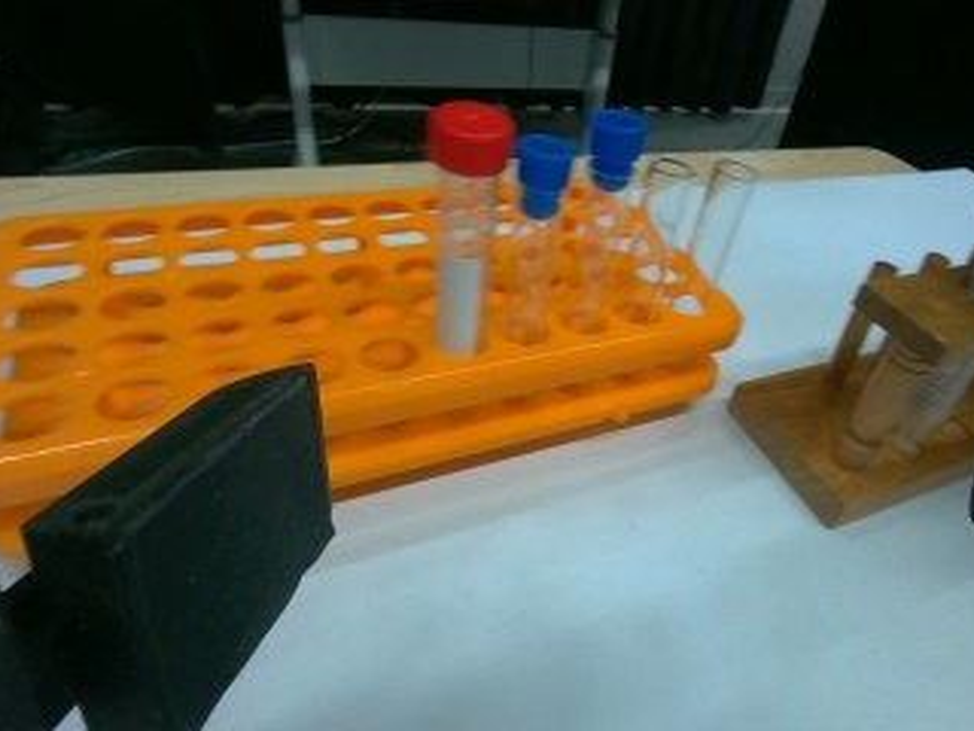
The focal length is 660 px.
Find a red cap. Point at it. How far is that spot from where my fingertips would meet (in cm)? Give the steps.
Where the fingertips would meet: at (643, 410), depth ≈ 11.4 cm
Red cap: at (467, 126), depth ≈ 16.2 cm
Ahead = object depth - fingertip depth = 16.2 - 11.4 = 4.8 cm
Right of the fingertips ≈ -3.9 cm
Down from the fingertips ≈ -6.6 cm
Straight-line distance = √(ahead² + right² + down²) = √(4.8² + (-3.9)² + (-6.6)²) = 9.0 cm
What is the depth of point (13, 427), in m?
0.167
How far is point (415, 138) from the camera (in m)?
1.960
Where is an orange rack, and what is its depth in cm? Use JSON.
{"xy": [129, 309], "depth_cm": 21.0}
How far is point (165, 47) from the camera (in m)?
1.351
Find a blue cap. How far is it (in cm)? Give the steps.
Position in the image: (546, 153)
Edges: (547, 135), (547, 217)
Apparent size = 217 - 135 = 82 px
True size ≈ 2.3 cm
Distance = focal length · true size / apparent size = 660 · 2.3 / 82 = 18.5 cm
